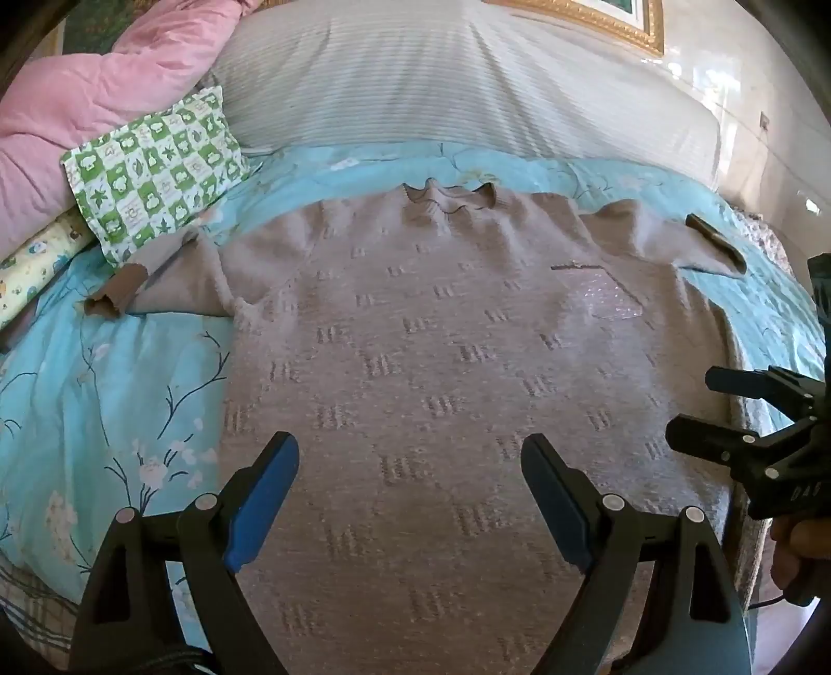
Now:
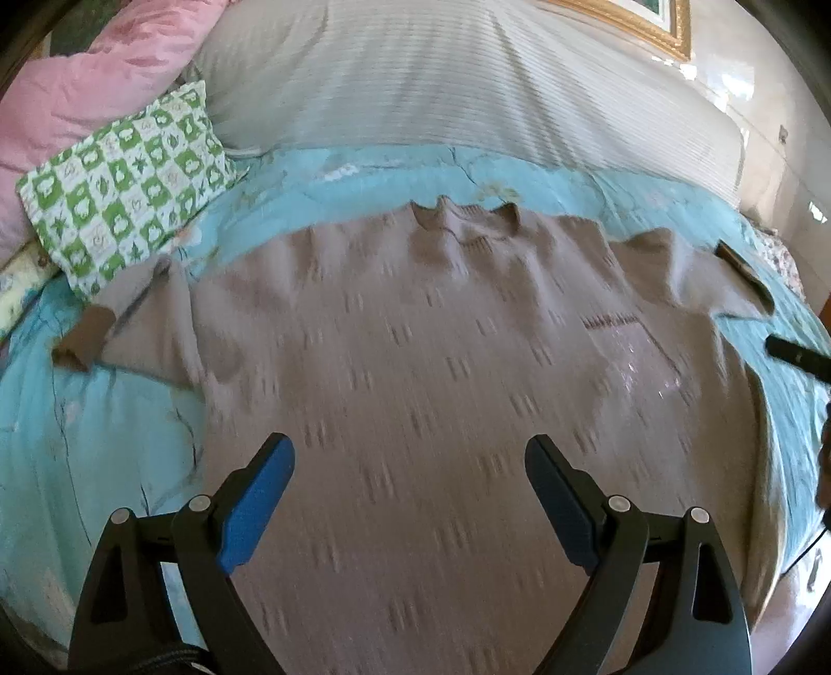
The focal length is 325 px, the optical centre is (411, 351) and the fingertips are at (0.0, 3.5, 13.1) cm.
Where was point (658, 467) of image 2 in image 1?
[624, 369]
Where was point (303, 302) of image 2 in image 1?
[315, 253]
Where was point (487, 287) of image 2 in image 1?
[467, 241]
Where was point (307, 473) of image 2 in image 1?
[318, 360]
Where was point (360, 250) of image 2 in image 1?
[362, 216]
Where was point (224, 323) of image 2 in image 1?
[249, 268]
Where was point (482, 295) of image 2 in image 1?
[463, 246]
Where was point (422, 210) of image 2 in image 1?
[413, 190]
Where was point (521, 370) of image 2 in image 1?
[494, 294]
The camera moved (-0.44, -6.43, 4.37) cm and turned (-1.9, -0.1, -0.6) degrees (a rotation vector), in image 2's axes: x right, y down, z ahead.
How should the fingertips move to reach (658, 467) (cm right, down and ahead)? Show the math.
Same point in image 1: (624, 369)
Lens distortion: too large to triangulate
Depth by eye ≈ 14.8 cm
Right of the camera ≈ 15.3 cm
Down from the camera ≈ 7.2 cm
From the fingertips = (right, down, depth) − fingertips = (15.3, 7.2, 14.8) − (0.0, 3.5, 13.1) = (15.3, 3.7, 1.7) cm
Between the fingers? no
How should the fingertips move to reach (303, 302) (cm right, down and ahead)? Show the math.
Same point in image 1: (315, 253)
Lens distortion: too large to triangulate
Depth by eye ≈ 24.0 cm
Right of the camera ≈ -8.4 cm
Down from the camera ≈ -3.8 cm
From the fingertips = (right, down, depth) − fingertips = (-8.4, -3.8, 24.0) − (0.0, 3.5, 13.1) = (-8.4, -7.3, 10.9) cm
Between the fingers? no
